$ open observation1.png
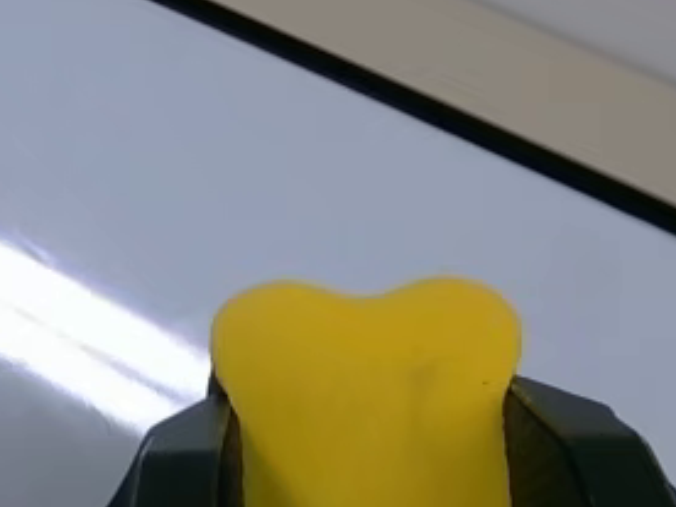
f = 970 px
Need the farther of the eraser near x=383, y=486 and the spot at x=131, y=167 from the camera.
The spot at x=131, y=167
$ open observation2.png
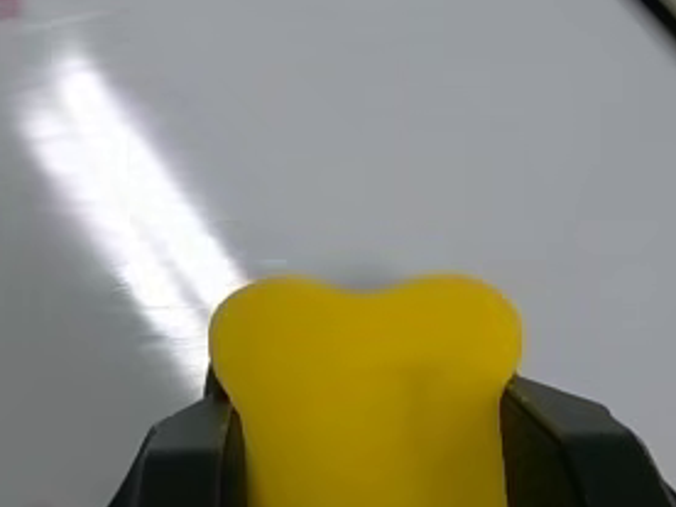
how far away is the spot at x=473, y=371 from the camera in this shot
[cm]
~9.8 centimetres
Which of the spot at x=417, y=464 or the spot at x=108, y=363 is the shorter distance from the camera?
The spot at x=417, y=464
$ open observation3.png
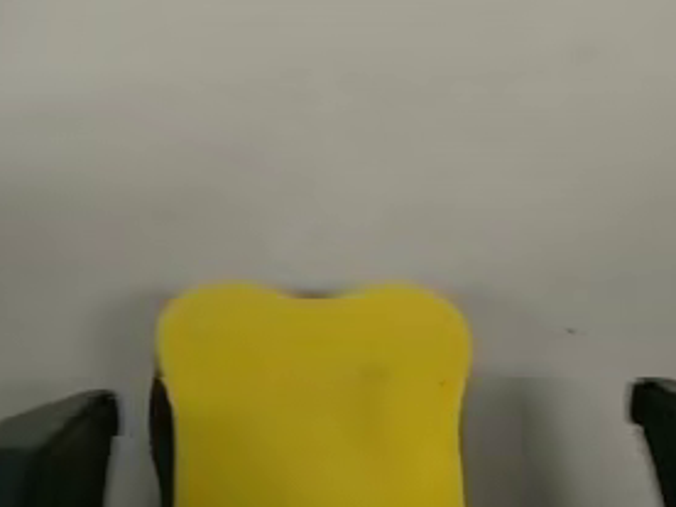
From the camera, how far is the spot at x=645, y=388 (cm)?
~10.4 centimetres
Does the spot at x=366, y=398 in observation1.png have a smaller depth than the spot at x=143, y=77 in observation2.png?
Yes
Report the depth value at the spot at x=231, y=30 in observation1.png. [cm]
~18.6 centimetres
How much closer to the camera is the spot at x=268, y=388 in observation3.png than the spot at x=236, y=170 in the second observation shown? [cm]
2.6 centimetres
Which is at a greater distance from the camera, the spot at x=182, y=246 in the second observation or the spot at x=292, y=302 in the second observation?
The spot at x=182, y=246 in the second observation
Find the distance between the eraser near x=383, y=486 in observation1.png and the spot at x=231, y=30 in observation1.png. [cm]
~11.6 centimetres
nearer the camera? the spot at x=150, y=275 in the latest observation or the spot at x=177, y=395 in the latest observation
The spot at x=177, y=395 in the latest observation
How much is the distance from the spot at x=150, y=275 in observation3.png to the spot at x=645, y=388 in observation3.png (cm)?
~6.7 centimetres
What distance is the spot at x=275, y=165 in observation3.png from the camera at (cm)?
~14.5 centimetres
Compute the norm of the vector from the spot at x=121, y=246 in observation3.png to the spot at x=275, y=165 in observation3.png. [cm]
~2.6 centimetres
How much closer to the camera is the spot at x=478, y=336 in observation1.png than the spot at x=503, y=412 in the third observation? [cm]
2.5 centimetres
